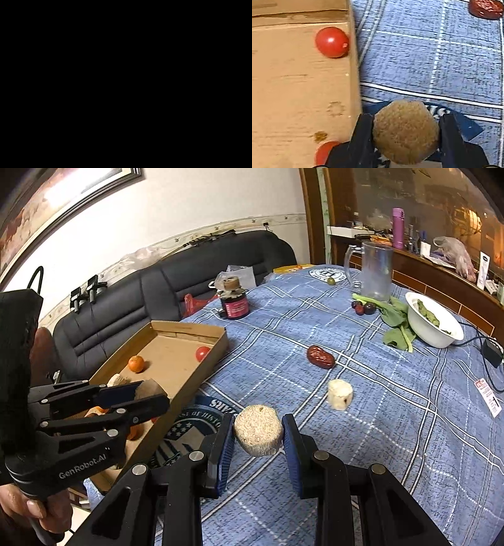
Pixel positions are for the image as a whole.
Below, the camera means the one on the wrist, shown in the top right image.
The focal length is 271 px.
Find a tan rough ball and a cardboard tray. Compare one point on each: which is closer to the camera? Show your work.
Tan rough ball: at (406, 132), depth ≈ 10.8 cm
Cardboard tray: at (350, 49), depth ≈ 23.1 cm
Compare the depths: 10.8 < 23.1
Answer: tan rough ball
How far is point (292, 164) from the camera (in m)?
0.178
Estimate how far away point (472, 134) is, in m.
0.213
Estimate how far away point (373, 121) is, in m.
0.114
